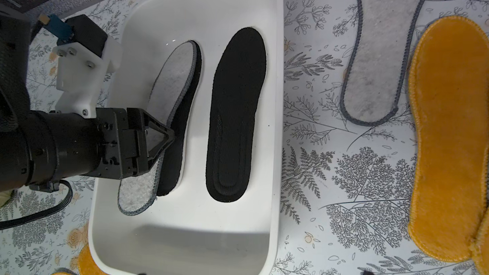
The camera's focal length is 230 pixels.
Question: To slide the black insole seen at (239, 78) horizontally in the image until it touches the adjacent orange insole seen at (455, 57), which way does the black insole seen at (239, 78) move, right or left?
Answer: right

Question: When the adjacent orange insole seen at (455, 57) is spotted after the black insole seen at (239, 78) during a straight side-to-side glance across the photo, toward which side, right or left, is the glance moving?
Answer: right

